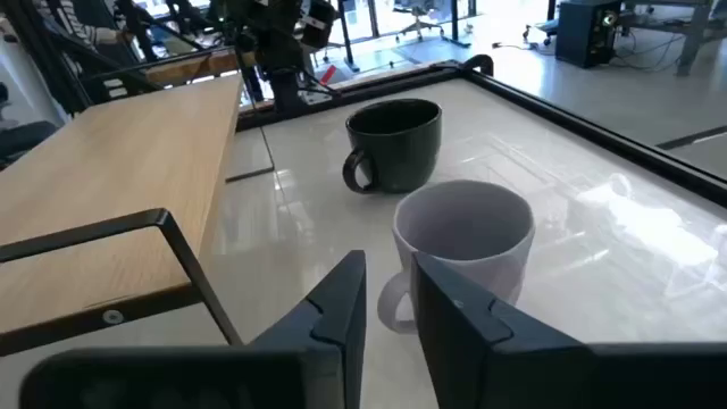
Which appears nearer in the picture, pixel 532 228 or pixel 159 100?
pixel 532 228

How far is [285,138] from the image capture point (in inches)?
25.34

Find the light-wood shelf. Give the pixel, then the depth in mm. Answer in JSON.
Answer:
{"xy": [102, 170], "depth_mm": 278}

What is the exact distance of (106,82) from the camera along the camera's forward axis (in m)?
0.657

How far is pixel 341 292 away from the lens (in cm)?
7.8

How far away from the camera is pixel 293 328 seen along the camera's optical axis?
0.063m

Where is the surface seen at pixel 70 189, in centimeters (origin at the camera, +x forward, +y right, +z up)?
(26.1, -20.8, 1.1)

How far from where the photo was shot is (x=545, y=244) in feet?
1.125

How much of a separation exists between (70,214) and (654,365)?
0.947 ft

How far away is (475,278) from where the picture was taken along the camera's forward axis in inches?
8.47

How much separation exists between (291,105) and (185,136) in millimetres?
437

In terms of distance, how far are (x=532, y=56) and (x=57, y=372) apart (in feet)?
13.680

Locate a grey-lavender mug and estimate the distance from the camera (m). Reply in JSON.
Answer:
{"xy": [465, 245], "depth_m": 0.294}

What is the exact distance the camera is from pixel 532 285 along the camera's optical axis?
308mm

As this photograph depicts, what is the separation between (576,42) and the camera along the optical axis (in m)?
3.161

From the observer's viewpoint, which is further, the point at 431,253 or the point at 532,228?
the point at 431,253

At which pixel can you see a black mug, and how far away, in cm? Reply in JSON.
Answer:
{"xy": [395, 143], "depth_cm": 39.1}

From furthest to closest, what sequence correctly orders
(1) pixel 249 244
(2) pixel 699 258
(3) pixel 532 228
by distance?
(1) pixel 249 244 > (2) pixel 699 258 > (3) pixel 532 228

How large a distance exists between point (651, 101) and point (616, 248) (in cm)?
281.2

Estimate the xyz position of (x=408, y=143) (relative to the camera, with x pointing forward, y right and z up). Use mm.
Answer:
(393, 49, 65)
